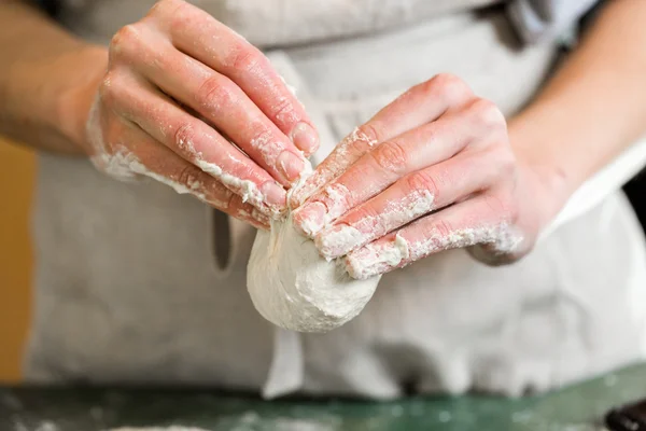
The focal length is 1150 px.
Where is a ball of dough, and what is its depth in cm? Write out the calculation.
Position in the image: (302, 282)
Opposite edges: (251, 252), (355, 315)
Span in pixels = sqrt((355 - 251)**2 + (315 - 252)**2) = 122 px
Actual span ~ 5.1 cm
Distance = focal length * actual span / span in pixels = 1150 * 5.1 / 122 = 48.1 cm
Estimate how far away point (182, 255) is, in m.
0.635
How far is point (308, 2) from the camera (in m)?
0.574
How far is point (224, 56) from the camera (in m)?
0.481
